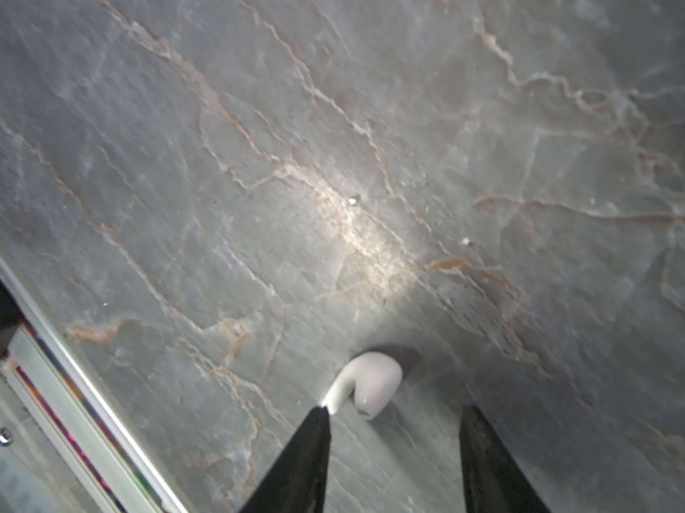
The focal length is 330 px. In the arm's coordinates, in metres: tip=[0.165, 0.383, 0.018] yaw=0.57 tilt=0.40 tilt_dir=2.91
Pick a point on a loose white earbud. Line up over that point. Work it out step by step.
Loose white earbud: pixel (369, 382)
Where the gripper would land: (400, 410)
Gap right in the picture ≈ -0.007 m
Gap up in the picture ≈ 0.011 m
Picture right, in the arm's axes = (cos(yaw), sin(yaw)) = (cos(0.57), sin(0.57)) = (0.842, 0.540)
Picture up, in the arm's axes = (-sin(yaw), cos(yaw)) = (-0.540, 0.842)
Move = gap right · picture right + gap up · picture up = -0.007 · (0.842, 0.540) + 0.011 · (-0.540, 0.842) = (-0.012, 0.005) m
Goal = tip + move = (0.165, 0.383) + (-0.012, 0.005) = (0.153, 0.388) m
Distance to move = √((-0.012)² + 0.005²) = 0.013 m
Lined up before the move (within 0.02 m)? 0.013 < 0.02, so yes
